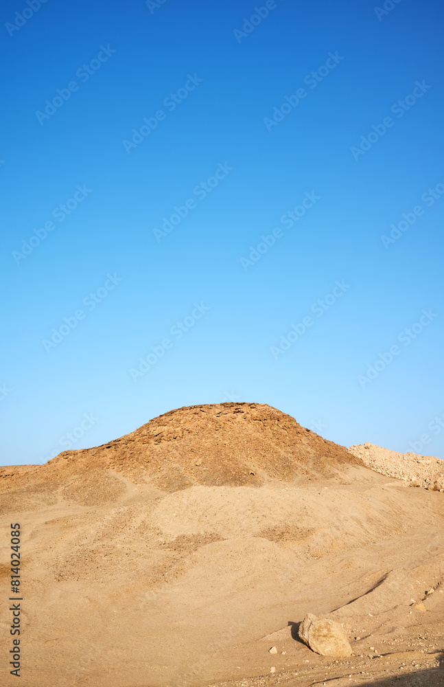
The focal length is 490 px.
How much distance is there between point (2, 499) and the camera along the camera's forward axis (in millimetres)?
20906

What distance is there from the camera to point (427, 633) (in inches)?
425

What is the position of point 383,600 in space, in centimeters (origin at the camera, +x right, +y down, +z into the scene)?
(420, 669, 1268)

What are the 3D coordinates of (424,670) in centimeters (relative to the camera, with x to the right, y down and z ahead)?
(333, 539, 802)

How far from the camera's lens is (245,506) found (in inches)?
695

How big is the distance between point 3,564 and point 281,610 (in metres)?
8.85

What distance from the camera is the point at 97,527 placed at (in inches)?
669

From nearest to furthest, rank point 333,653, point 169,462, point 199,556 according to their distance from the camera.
point 333,653 → point 199,556 → point 169,462

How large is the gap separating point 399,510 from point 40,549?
13881mm

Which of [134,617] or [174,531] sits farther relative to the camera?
[174,531]

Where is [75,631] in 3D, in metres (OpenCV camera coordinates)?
(-3.43, 6.74, 11.43)

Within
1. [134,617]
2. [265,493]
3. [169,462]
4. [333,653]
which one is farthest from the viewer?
[169,462]

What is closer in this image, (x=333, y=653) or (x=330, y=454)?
(x=333, y=653)

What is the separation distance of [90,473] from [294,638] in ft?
45.4

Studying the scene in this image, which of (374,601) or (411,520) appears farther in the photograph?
(411,520)

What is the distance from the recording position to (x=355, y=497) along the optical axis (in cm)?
1962

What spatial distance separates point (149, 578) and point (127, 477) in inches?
296

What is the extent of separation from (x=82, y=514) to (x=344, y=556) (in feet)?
31.3

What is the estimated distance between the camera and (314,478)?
70.0ft

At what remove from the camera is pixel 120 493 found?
65.7 ft

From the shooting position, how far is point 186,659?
10.1 metres

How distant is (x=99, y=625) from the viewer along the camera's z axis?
1173cm

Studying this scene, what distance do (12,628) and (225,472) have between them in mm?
10184
